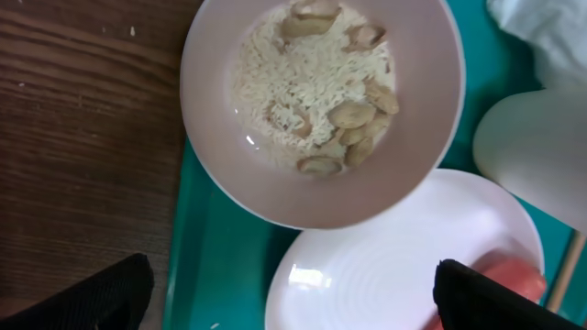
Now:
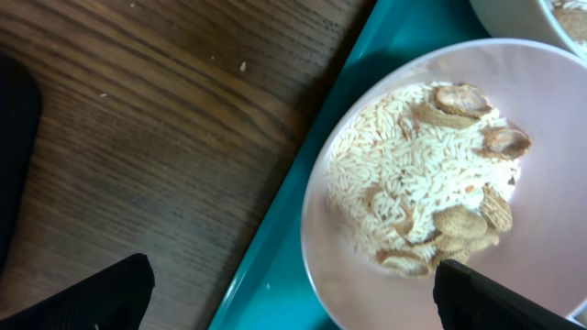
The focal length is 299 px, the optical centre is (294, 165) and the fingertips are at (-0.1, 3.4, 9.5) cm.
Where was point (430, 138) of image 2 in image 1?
[302, 48]
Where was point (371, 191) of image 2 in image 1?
[269, 108]
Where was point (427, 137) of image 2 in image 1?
[300, 48]
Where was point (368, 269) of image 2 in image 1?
[295, 180]
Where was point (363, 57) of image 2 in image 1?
out of view
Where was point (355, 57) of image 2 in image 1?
out of view
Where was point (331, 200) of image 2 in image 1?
[242, 126]
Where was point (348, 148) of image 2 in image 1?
[241, 77]
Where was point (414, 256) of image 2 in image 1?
[327, 157]
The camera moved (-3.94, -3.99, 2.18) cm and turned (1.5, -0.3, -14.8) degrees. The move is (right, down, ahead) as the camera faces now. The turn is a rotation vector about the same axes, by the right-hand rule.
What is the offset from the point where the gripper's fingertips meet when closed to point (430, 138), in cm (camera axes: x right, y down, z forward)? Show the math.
Match in image 1: (302, 48)
Lens distortion: small
Corrected for the turn = (302, 48) rotated by (-1.5, 0.3, 14.8) degrees = (332, 63)
Parallax in x = 332 − 430 = -98 px
Pixels from centre = 332 − 294 = 38 px
Depth = (focal length × move right − pixels from centre × move ahead) ÷ parallax = (299 × (-3.94) − 38 × 2.18) ÷ (-98) = (-1178.06 − 82.84) ÷ (-98) = -1260.9 ÷ (-98) = 12.9 cm
Right of the camera = (x − centre x) × depth ÷ focal length = (430 − 294) × 12.9 ÷ 299 = 5.9 cm
Down from the camera = (y − centre y) × depth ÷ focal length = (138 − 165) × 12.9 ÷ 299 = -1.2 cm
From the fingertips = (right, down, depth) − fingertips = (5.9, -1.2, 12.9) − (-0.1, 3.4, 9.5) = (6.0, -4.6, 3.4) cm
If I closed now, would that point be between the fingertips? no
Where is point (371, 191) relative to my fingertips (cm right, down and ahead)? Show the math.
Match in image 1: (269, 108)
Lens distortion: small
Corrected for the turn = (269, 108) rotated by (-1.5, 0.3, 14.8) degrees = (285, 112)
Parallax in x = 285 − 371 = -86 px
Pixels from centre = 285 − 294 = -9 px
Depth = (focal length × move right − pixels from centre × move ahead) ÷ parallax = (299 × (-3.94) − (-9) × 2.18) ÷ (-86) = (-1178.06 − (-19.62)) ÷ (-86) = -1158.44 ÷ (-86) = 13.5 cm
Right of the camera = (x − centre x) × depth ÷ focal length = (371 − 294) × 13.5 ÷ 299 = 3.5 cm
Down from the camera = (y − centre y) × depth ÷ focal length = (191 − 165) × 13.5 ÷ 299 = 1.2 cm
From the fingertips = (right, down, depth) − fingertips = (3.5, 1.2, 13.5) − (-0.1, 3.4, 9.5) = (3.6, -2.2, 4.0) cm
If I closed now, would that point be between the fingertips? no
